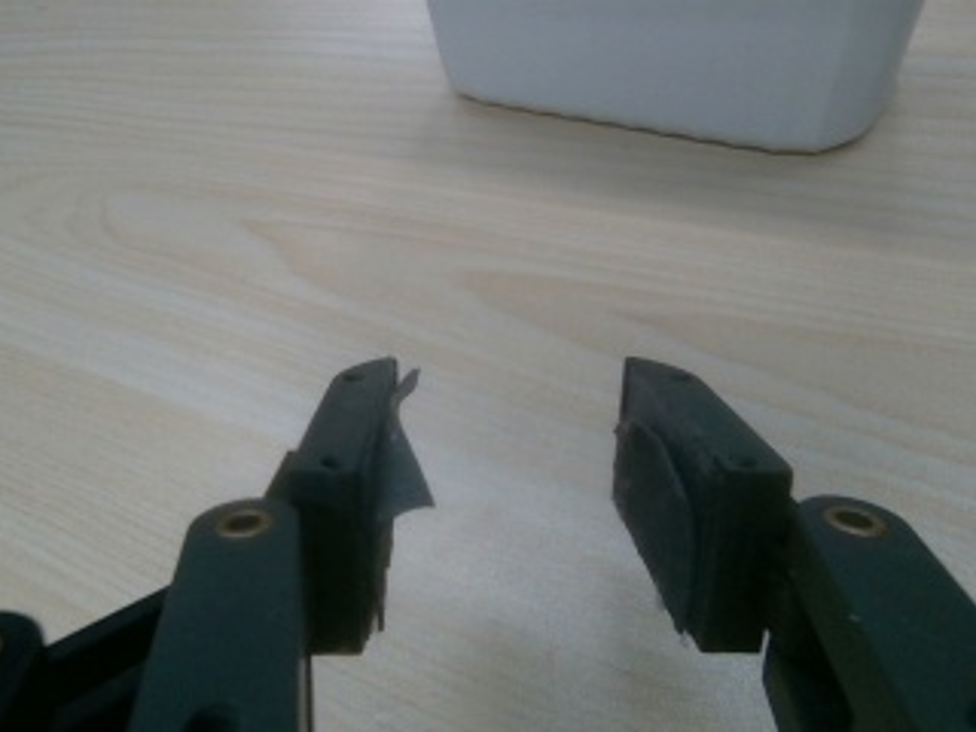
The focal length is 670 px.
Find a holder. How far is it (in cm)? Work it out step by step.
Pixel: (675, 59)
Edges: (446, 76), (895, 76)
Apparent size = 895 - 446 = 449 px
Real size ≈ 13.7 cm
Depth = focal length × real size / apparent size = 670 × 13.7 / 449 = 20.4 cm
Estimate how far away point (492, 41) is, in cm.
21.6
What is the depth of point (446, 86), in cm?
25.2
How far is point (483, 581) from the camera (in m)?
0.14
